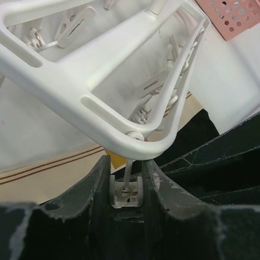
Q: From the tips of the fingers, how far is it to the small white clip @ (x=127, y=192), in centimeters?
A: About 2.0 centimeters.
